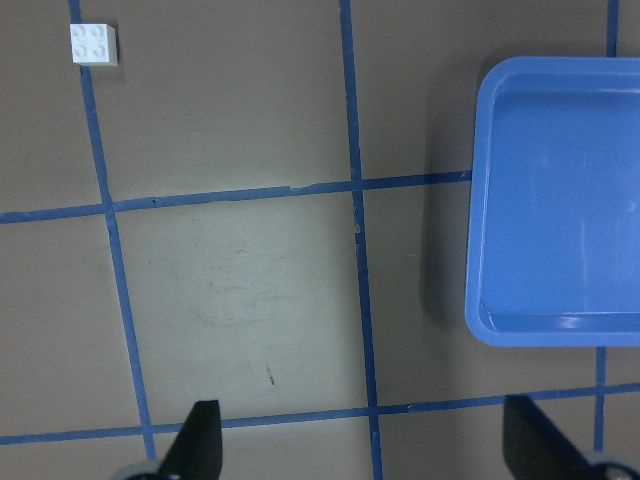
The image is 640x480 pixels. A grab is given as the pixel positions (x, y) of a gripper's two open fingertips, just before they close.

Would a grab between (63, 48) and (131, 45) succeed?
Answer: Yes

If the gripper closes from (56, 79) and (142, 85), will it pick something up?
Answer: No

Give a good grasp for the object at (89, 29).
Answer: [[67, 47], [127, 47]]

